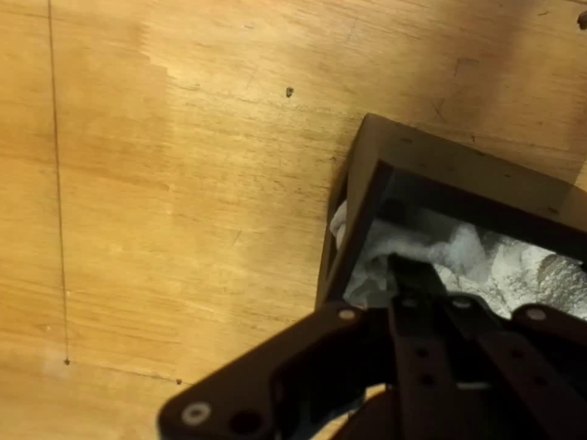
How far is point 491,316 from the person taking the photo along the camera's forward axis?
0.118 meters

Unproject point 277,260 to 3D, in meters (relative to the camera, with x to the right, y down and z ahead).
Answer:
(-0.011, 0.027, 0.308)

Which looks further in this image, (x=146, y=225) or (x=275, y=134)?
(x=146, y=225)

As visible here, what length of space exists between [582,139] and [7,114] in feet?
1.162

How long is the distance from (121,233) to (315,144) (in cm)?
14.7

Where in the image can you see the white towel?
(510, 268)

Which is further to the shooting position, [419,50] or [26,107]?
[26,107]

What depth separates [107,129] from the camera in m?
0.292

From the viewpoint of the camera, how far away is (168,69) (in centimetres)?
27.5

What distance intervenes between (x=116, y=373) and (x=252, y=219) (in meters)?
0.172

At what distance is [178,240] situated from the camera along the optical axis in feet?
1.025

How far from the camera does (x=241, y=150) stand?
0.285 meters

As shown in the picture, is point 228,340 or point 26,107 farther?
point 228,340

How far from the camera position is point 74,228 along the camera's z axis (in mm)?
320

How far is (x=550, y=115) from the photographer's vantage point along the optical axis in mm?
253

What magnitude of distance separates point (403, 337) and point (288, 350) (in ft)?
0.088

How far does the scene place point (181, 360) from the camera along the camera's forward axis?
0.347m

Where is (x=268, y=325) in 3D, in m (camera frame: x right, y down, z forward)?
(-0.018, 0.076, 0.327)
